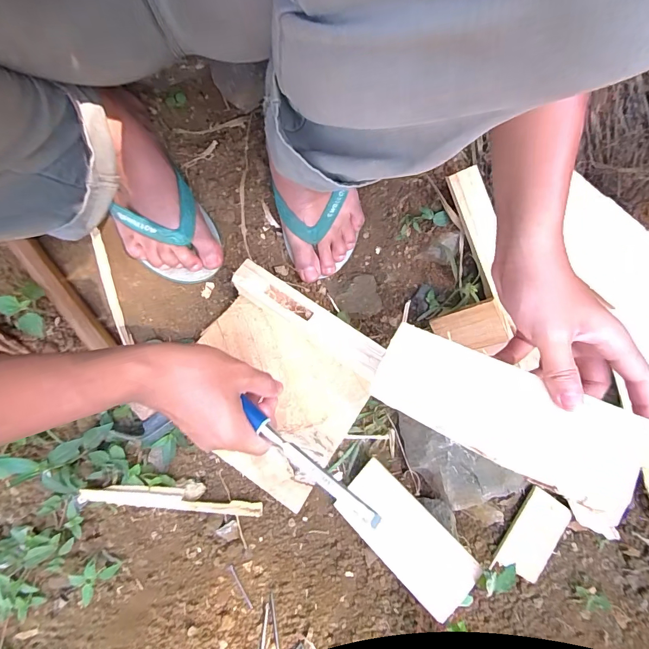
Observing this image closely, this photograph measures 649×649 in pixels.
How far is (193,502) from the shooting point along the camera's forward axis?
44.7 cm

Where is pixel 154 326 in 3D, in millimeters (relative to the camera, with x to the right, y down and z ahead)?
(-213, 3, 489)

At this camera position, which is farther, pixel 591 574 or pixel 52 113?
pixel 591 574

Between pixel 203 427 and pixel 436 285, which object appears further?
pixel 436 285

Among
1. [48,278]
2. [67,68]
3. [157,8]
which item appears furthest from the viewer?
[48,278]

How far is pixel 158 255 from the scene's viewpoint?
467 millimetres

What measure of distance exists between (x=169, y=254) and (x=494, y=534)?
0.53 meters

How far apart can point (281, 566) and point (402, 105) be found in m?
0.46

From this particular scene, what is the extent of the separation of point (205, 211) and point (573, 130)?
393mm

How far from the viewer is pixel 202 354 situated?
310 millimetres

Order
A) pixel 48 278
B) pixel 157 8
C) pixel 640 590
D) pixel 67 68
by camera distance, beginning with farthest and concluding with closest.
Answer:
1. pixel 640 590
2. pixel 48 278
3. pixel 157 8
4. pixel 67 68

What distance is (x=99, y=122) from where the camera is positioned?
14.03 inches

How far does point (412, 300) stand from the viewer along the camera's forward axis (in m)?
0.51

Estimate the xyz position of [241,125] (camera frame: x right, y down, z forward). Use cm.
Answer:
(-10.5, -25.1, 49.1)

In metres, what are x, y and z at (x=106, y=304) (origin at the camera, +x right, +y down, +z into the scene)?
(-0.265, -0.025, 0.472)

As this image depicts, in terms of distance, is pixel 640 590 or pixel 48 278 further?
pixel 640 590

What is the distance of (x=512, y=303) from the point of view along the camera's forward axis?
300 mm

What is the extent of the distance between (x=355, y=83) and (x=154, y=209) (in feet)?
1.16

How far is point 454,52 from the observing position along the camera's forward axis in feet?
0.39

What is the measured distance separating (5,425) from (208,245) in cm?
30.0

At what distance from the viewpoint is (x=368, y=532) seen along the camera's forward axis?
43.5 centimetres

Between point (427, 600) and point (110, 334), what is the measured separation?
0.46 meters

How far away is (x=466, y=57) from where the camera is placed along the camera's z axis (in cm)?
12.0
